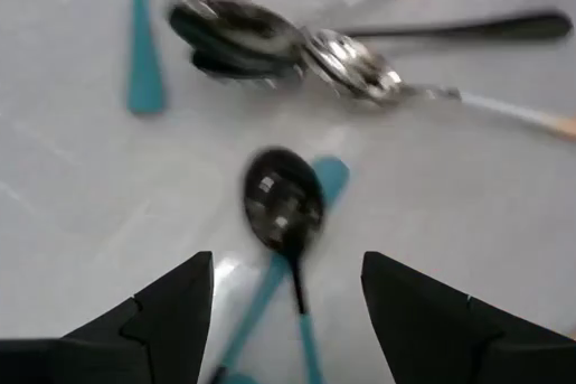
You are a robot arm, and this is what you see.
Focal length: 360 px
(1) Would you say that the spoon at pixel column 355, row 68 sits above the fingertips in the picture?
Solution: Yes
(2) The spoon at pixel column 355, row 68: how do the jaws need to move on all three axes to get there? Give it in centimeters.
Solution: Right: 3.2 cm, up: 5.7 cm and forward: 6.8 cm
